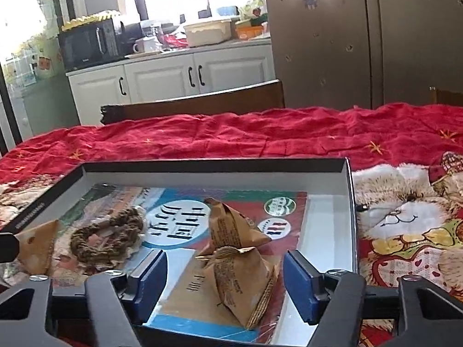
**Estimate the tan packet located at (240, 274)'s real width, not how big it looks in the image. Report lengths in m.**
0.049

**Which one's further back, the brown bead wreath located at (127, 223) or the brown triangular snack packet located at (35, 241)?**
brown bead wreath

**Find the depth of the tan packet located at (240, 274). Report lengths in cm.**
20.0

